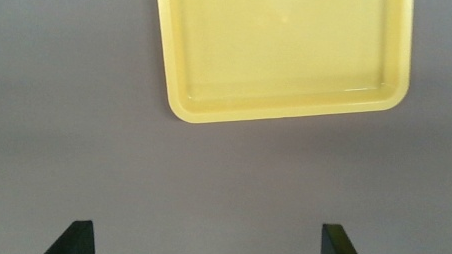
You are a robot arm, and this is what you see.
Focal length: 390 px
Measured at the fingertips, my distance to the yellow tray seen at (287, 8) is 41 cm.
